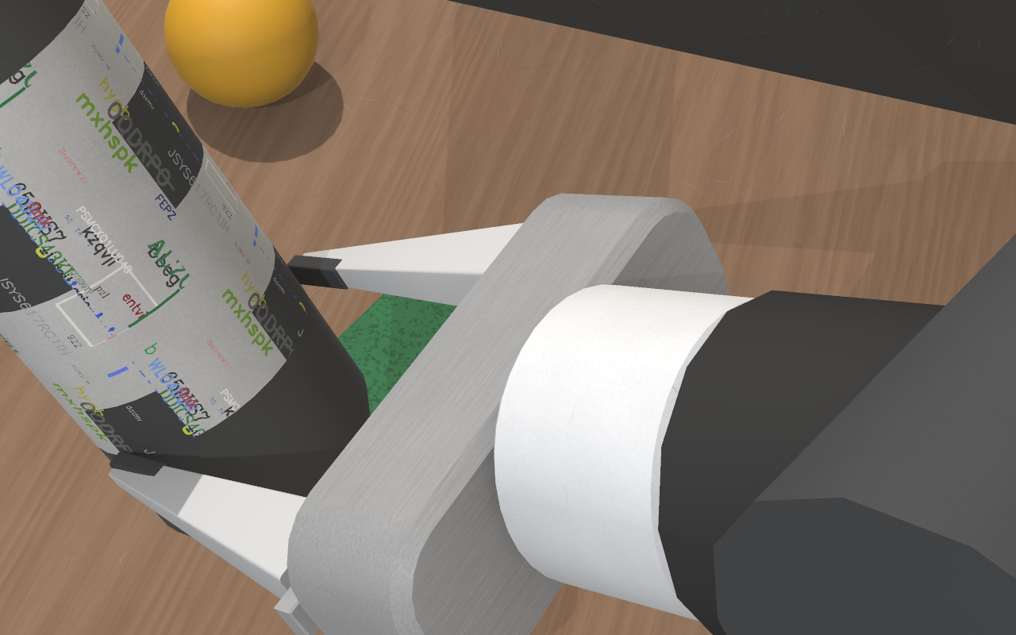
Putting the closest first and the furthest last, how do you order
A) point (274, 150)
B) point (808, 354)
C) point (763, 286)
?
point (808, 354), point (763, 286), point (274, 150)

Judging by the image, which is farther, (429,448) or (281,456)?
(281,456)

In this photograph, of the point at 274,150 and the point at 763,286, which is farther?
the point at 274,150

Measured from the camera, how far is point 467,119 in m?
0.786

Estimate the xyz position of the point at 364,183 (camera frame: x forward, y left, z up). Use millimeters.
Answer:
(755, 74, 69)

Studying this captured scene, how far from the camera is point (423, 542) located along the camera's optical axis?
0.976 feet

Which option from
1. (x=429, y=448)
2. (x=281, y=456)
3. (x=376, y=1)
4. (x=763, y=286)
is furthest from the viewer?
(x=376, y=1)

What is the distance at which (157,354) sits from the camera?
0.388 m

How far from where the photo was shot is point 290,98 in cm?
79.3

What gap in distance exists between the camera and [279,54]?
2.436 feet

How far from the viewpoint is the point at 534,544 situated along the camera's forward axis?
30.8 cm

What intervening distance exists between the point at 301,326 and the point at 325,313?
0.282m

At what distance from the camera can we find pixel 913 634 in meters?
0.221

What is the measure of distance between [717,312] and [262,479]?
17.5 centimetres

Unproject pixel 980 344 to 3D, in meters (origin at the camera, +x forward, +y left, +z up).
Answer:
(0.232, -0.075, -0.004)

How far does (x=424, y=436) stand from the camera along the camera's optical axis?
318 millimetres

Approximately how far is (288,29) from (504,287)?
43.4cm

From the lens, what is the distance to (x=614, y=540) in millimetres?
288

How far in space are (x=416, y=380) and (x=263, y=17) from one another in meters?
0.445

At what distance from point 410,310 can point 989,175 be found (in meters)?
0.325

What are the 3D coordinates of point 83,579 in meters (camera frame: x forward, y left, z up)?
(0.611, 0.177, -0.110)

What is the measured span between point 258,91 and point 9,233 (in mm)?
402

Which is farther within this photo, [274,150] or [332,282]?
[274,150]
